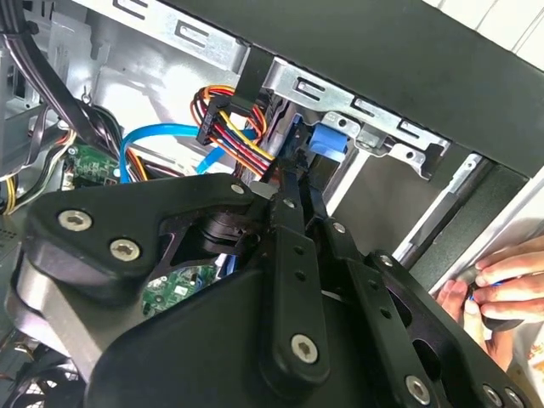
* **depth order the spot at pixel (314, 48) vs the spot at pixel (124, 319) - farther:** the spot at pixel (314, 48)
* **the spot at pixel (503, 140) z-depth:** 5 inches
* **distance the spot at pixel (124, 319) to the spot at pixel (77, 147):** 11 inches
